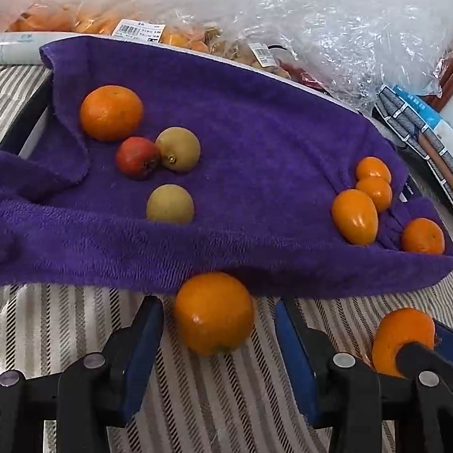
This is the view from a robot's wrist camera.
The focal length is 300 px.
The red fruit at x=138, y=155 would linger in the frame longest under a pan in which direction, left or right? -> Left
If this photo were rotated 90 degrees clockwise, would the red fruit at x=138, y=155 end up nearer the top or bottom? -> Top
